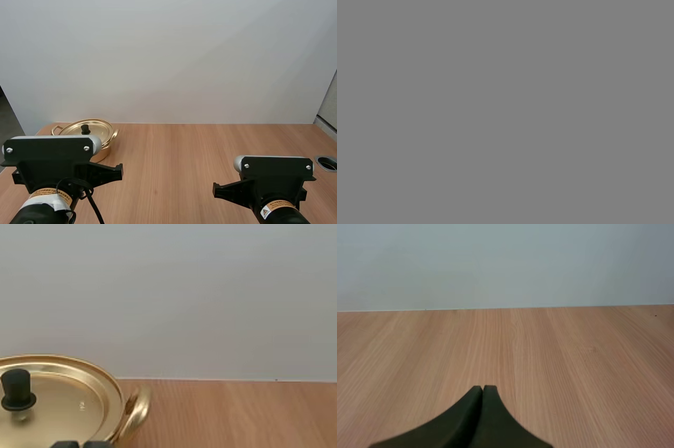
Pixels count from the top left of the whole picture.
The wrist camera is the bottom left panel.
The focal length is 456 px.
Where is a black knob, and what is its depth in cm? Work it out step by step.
Pixel: (17, 388)
Edge pixels: (17, 367), (19, 411)
Apparent size = √((19 - 17)² + (411 - 367)²) = 44 px
True size ≈ 3.3 cm
Depth = focal length × true size / apparent size = 456 × 3.3 / 44 = 34.2 cm
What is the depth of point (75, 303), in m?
0.498
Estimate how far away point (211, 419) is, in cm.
46.7
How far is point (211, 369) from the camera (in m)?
0.525
